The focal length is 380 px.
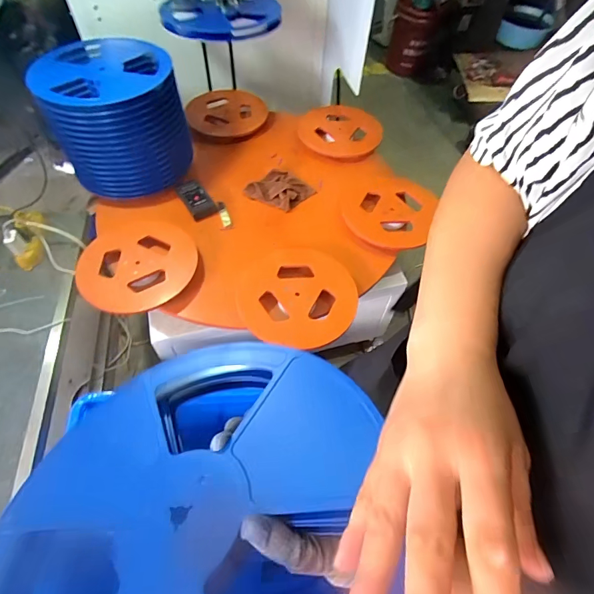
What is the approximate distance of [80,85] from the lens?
0.921 m

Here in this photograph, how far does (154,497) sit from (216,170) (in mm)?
1089

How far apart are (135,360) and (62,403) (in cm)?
25.8

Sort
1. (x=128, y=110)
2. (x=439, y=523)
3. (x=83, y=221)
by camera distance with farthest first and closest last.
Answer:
(x=83, y=221) > (x=128, y=110) > (x=439, y=523)

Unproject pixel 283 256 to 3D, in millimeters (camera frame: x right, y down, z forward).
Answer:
(-34, -99, 944)

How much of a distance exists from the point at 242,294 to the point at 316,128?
69.1 centimetres

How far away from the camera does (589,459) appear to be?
178 millimetres

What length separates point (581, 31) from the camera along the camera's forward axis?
0.240m

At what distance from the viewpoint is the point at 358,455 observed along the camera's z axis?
30.1 cm

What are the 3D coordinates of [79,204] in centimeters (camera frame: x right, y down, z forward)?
(-101.8, -43.5, 180.0)

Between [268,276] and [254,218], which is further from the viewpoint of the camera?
[254,218]

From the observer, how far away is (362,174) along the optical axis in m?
1.165

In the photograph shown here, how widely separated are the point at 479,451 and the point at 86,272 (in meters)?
0.929

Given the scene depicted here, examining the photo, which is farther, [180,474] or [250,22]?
[250,22]

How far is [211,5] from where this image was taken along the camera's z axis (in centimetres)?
103.9

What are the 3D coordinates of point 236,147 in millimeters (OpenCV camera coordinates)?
(-193, -474, 1221)

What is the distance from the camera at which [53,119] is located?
0.881m

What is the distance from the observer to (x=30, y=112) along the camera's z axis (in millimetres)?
1743

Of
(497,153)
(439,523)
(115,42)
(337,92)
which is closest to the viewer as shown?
(439,523)

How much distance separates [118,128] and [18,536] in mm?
876

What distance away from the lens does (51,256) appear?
40.60 inches

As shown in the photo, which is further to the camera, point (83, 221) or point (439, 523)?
point (83, 221)

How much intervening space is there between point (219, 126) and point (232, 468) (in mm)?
1197
